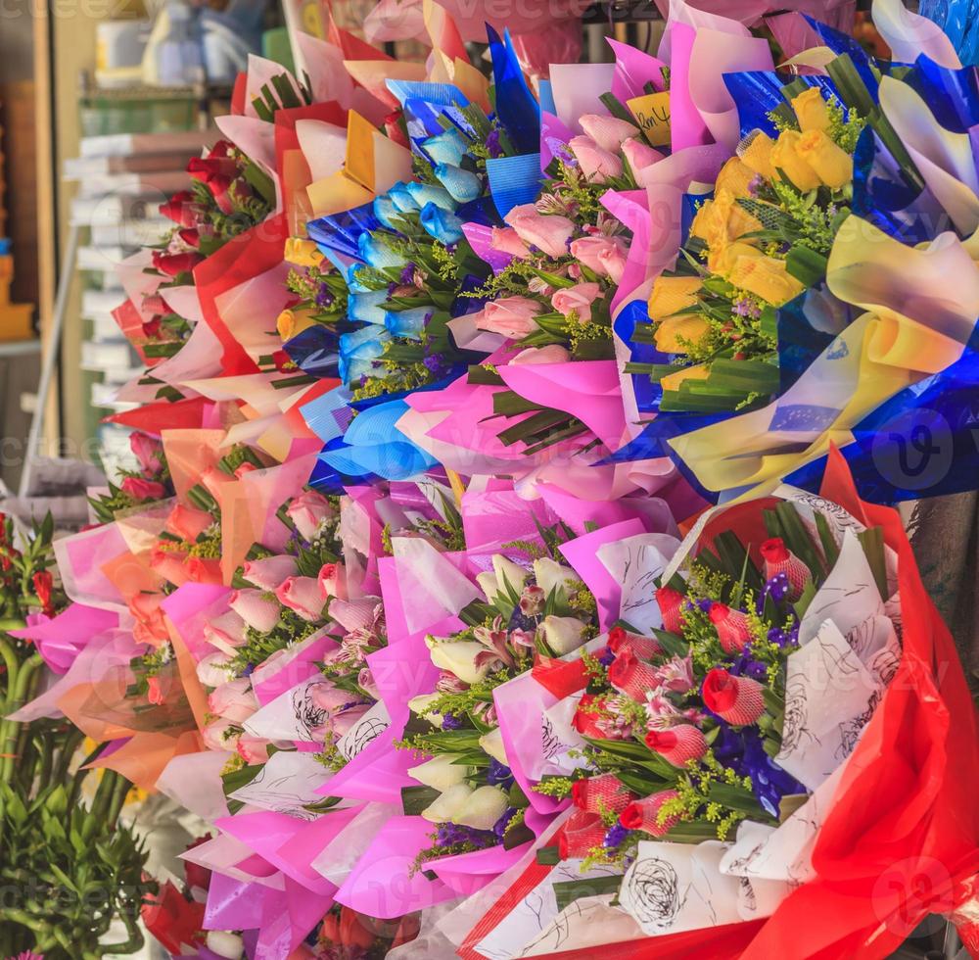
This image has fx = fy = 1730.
The yellow flower at (766, 279) — real length? I need it in m. Tell me briefly.
Answer:
About 0.05 m, I think.
Grasp planning: width of the white rose at (459, 657)? I need it in m. Tell me briefly.
Answer:
Close to 0.03 m.
Tell me how long the pink rose at (509, 316) is, end to end. I need it in m. Tell me briefly.
Answer:
I'd say 0.05 m.
